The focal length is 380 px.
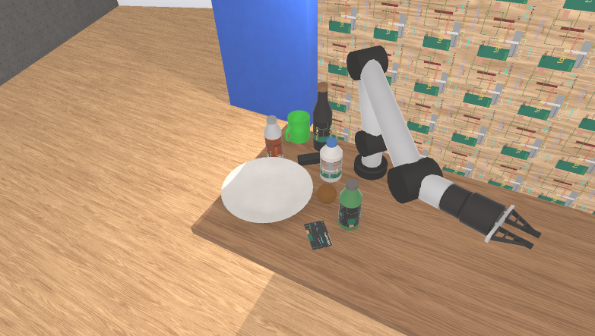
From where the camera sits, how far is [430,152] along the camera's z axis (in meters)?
1.460

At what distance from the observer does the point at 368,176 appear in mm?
1114

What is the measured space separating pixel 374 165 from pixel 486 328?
0.495m

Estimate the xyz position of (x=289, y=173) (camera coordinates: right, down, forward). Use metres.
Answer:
(-0.023, 0.016, 1.148)

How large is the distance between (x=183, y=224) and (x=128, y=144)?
847mm

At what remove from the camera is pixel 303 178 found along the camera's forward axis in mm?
1119

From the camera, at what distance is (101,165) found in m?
2.285

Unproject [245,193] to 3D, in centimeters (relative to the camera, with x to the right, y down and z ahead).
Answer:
(-15.3, 7.6, 110.0)

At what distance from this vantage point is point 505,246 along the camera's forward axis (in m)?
0.942

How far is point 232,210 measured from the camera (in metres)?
1.031

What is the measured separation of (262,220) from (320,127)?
35.1 cm

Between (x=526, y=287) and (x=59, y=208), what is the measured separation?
216.0 cm

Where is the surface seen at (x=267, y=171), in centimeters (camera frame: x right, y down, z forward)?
(-9.4, 1.2, 116.2)

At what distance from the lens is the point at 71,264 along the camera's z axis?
1.768 metres

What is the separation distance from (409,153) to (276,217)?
40.3 centimetres

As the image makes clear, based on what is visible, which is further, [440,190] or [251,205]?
[251,205]

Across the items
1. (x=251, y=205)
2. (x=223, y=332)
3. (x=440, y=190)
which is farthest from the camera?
(x=223, y=332)

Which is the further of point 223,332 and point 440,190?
point 223,332

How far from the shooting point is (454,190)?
70.2 cm

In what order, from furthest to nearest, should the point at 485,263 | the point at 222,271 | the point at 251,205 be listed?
1. the point at 222,271
2. the point at 251,205
3. the point at 485,263

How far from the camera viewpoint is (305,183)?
3.615 ft

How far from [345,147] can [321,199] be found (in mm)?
274
